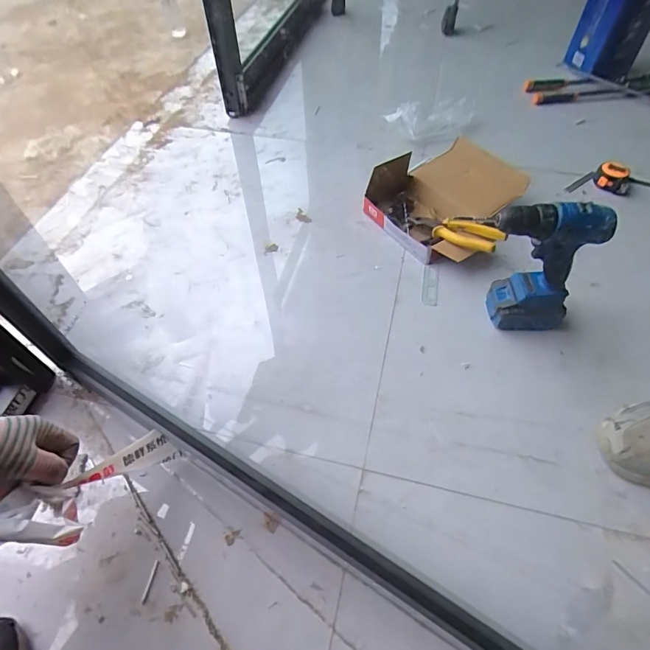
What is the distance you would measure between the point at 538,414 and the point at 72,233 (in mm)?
974

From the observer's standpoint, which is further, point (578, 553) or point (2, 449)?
point (578, 553)

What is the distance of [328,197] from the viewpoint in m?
0.962

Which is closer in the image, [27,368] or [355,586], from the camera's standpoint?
[355,586]

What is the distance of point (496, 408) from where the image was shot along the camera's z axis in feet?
2.095

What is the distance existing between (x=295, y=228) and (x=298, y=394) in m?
0.391

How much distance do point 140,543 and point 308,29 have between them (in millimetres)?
1587

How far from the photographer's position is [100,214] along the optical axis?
0.901 meters

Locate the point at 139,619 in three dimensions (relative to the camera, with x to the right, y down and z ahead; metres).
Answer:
(-0.220, 0.350, 0.490)

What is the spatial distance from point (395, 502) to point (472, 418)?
178 mm

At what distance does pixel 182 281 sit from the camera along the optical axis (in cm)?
80.2

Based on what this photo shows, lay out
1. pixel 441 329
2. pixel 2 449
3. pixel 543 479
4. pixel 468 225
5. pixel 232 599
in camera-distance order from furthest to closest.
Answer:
pixel 468 225, pixel 441 329, pixel 543 479, pixel 232 599, pixel 2 449

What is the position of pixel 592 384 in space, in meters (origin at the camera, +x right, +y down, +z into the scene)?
(0.435, 0.097, 0.673)

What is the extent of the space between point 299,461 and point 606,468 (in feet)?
1.421

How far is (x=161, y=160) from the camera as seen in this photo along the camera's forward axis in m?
1.017

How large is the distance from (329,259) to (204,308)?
0.263 m

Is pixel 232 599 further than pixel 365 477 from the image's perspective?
No

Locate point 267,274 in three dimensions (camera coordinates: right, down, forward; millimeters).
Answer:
(-114, -99, 811)

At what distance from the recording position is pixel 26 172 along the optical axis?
1008mm

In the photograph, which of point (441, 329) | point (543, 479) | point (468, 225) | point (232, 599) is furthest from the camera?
point (468, 225)

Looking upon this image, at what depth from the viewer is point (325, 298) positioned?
77.0 centimetres

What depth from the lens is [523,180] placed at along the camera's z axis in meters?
0.878

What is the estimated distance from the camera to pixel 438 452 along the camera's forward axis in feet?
1.974
